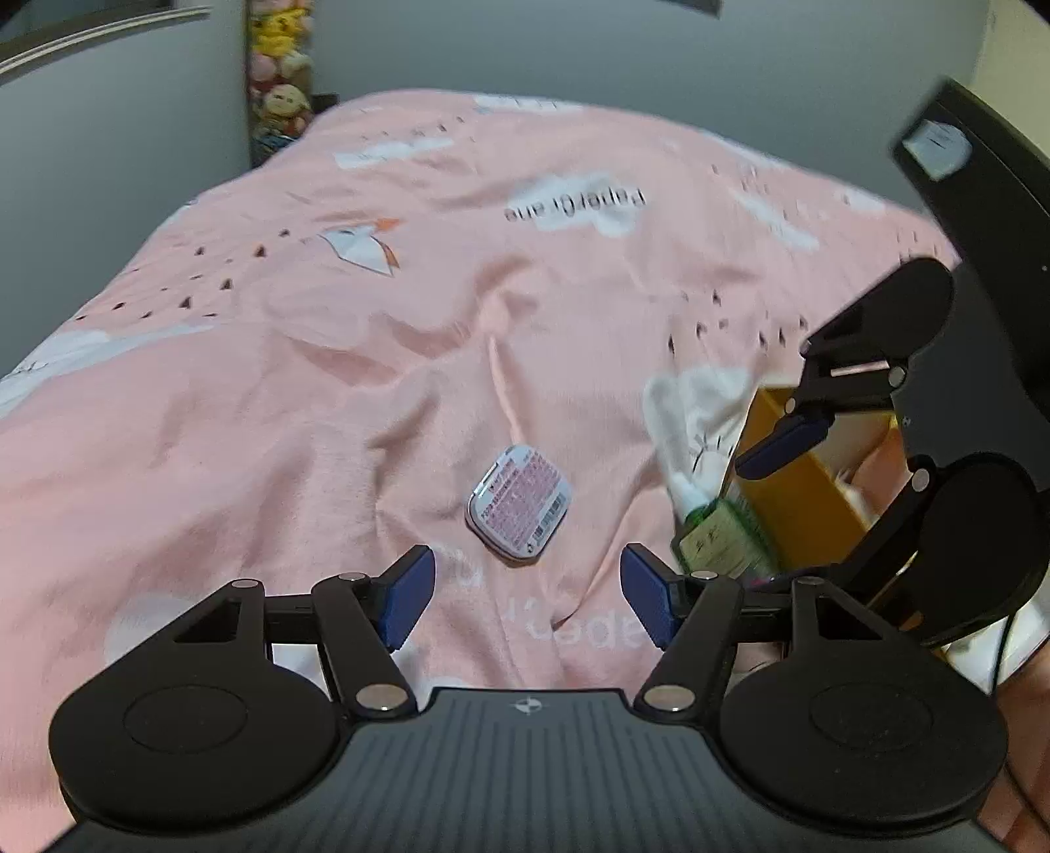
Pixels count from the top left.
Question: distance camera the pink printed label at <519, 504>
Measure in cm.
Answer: Roughly 26 cm.

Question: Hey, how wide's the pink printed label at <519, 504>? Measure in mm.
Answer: Something like 32 mm.

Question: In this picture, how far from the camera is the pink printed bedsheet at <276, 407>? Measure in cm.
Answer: About 22 cm from the camera.

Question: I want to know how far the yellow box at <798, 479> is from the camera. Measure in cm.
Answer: About 23 cm from the camera.

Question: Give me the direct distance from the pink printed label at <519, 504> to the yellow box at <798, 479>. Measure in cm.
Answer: It comes to 15 cm.

